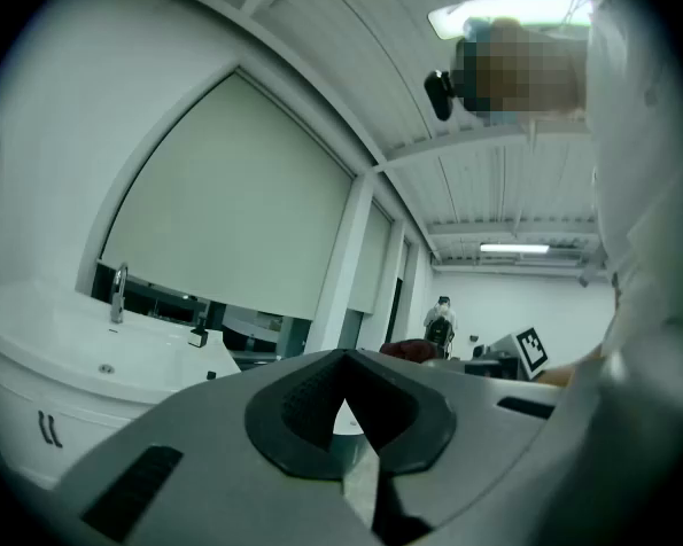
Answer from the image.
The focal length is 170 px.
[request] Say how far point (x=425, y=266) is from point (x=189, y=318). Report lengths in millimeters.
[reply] roughly 3654 millimeters
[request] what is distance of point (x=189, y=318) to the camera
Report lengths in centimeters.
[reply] roughly 117.7 centimeters
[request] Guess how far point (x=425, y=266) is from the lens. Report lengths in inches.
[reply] roughly 128.4 inches
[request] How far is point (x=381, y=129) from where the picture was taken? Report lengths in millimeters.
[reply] roughly 1394 millimeters
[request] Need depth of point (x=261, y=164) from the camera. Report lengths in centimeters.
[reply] roughly 103.3 centimeters
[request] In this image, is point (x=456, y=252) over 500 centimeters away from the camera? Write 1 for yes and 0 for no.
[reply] 0
